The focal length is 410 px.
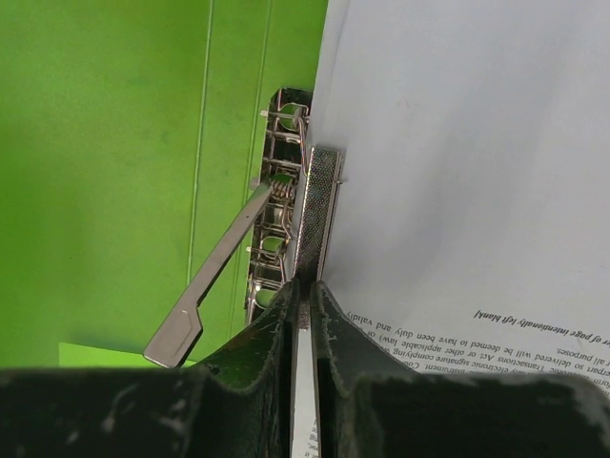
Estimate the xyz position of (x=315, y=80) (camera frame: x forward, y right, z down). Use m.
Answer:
(0.132, 0.004, -0.047)

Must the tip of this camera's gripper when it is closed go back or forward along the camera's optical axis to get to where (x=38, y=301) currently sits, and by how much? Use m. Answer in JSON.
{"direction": "forward", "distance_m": 0.028}

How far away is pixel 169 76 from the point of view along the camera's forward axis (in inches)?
5.58

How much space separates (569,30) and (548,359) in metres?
0.116

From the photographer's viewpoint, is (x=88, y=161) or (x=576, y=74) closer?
(x=576, y=74)

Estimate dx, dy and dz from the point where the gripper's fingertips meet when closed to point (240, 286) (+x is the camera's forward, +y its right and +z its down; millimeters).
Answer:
(15, -25, 1)

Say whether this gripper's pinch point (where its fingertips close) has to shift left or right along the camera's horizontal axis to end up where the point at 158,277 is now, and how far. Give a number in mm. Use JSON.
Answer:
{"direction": "left", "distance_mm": 59}

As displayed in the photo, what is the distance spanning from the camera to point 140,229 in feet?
0.529

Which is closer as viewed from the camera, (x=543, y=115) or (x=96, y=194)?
(x=543, y=115)

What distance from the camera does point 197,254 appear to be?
16.2cm

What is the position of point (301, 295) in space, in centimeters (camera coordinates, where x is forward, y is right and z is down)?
(15.1, -0.1, 2.4)

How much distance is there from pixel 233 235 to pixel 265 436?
0.285 feet

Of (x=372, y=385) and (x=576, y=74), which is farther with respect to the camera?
(x=576, y=74)

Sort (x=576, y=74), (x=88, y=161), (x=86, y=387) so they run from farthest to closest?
(x=88, y=161)
(x=576, y=74)
(x=86, y=387)

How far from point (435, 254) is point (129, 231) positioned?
116 millimetres

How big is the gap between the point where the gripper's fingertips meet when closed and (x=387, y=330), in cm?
3.5

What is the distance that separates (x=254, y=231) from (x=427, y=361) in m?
0.082

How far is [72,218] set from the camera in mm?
163

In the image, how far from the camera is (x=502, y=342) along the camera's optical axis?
0.153 meters

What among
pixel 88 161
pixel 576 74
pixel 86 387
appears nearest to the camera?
pixel 86 387

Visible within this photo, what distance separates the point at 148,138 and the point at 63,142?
0.109 ft

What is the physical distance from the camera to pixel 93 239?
6.50 inches

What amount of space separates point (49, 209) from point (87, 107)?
1.76 inches

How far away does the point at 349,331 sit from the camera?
0.096m

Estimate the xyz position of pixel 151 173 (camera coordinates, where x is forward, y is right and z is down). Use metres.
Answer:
(0.154, -0.057, -0.021)

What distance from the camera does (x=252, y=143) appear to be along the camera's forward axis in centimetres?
14.6

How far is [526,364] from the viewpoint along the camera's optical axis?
0.511ft
